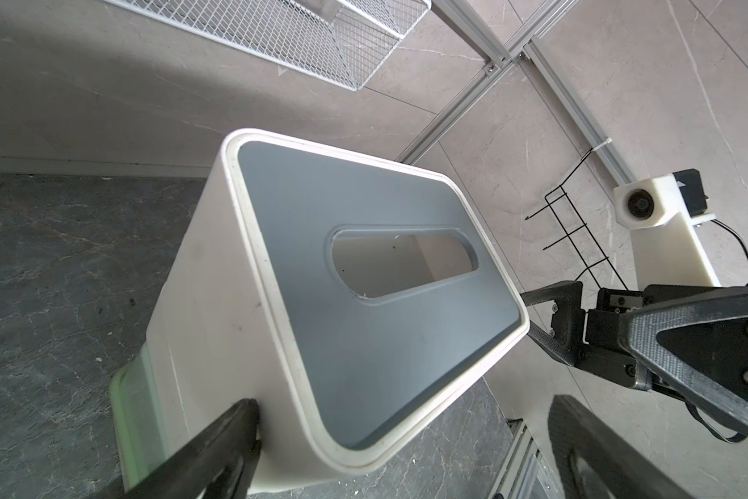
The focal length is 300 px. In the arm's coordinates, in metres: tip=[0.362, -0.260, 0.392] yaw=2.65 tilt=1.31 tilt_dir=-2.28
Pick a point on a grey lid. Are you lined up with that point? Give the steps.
Grey lid: pixel (384, 349)
Spot straight below the gripper: (394, 422)
Offset right in the image ≈ -0.006 m
Offset up in the image ≈ 0.022 m
Image right, in the arm's axes = (cos(yaw), sin(yaw)) = (cos(2.65), sin(2.65)) = (-0.882, 0.472)
Image up, in the arm's axes = (-sin(yaw), cos(yaw)) = (-0.472, -0.882)
Move = offset right × image right + offset up × image up = -0.006 × (-0.882, 0.472) + 0.022 × (-0.472, -0.882) = (-0.005, -0.022) m
Target = tip + move = (0.362, -0.260) + (-0.005, -0.022) = (0.357, -0.282) m
Length of the move = √((-0.005)² + (-0.022)²) = 0.023 m
Lined up (within 0.02 m)? 0.023 ≥ 0.02, so no
